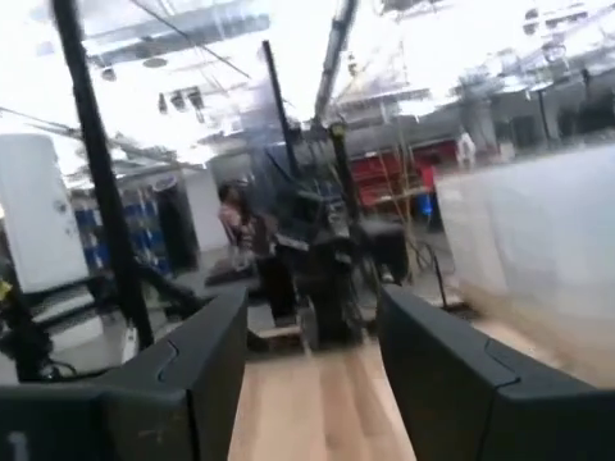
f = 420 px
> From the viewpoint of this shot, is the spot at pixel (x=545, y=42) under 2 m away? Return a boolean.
False
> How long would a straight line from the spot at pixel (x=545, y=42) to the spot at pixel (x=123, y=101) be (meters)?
3.46 m
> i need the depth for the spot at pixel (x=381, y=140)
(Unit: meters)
3.61 m
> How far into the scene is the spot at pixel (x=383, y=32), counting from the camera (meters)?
3.42 m
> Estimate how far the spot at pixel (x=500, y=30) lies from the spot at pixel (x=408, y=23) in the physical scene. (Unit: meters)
0.75 m
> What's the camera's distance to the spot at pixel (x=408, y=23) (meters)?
3.41 m
